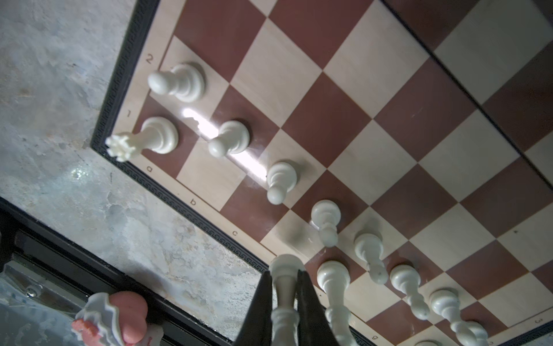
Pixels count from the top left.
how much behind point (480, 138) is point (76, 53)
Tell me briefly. Roughly 2.1 centimetres.
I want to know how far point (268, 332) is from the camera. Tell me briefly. Depth: 7.0 centimetres.
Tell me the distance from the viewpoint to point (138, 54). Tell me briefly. 9.3 centimetres, roughly.
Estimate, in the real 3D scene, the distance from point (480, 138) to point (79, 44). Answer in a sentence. It's about 21.0 centimetres.
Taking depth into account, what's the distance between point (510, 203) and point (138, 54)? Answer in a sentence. It comes to 19.4 centimetres.
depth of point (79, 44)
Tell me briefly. About 10.8 centimetres.
